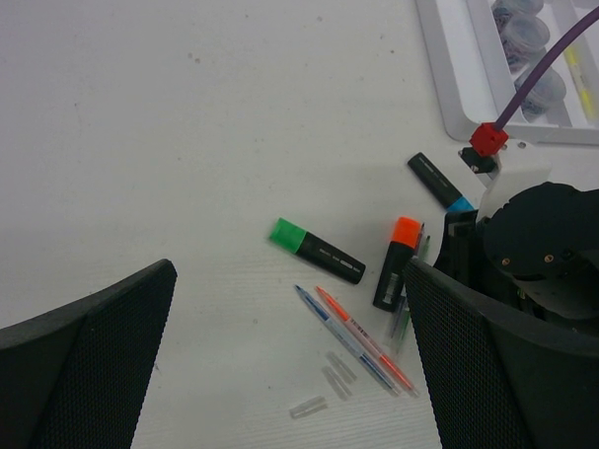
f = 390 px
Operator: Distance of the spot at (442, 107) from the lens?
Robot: 49.9 cm
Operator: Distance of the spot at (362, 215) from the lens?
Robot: 43.2 cm
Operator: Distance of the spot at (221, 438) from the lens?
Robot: 33.7 cm
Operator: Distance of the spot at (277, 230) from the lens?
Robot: 39.2 cm
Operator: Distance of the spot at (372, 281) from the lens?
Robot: 40.9 cm
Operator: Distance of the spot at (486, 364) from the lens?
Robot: 8.6 cm
